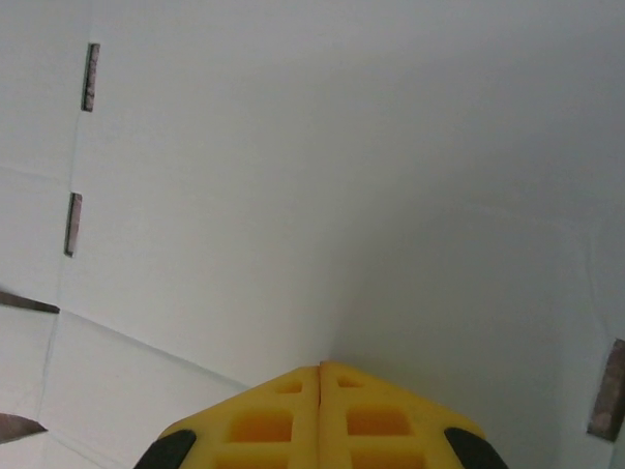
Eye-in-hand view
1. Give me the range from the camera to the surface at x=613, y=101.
It's 7.5 centimeters away.
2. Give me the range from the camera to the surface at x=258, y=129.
It's 10.0 centimeters away.
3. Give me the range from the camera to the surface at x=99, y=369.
It's 12.3 centimeters away.
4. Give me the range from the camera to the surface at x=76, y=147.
It's 12.2 centimeters away.
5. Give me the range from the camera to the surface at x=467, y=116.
It's 8.4 centimeters away.
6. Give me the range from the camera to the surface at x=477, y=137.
It's 8.3 centimeters away.
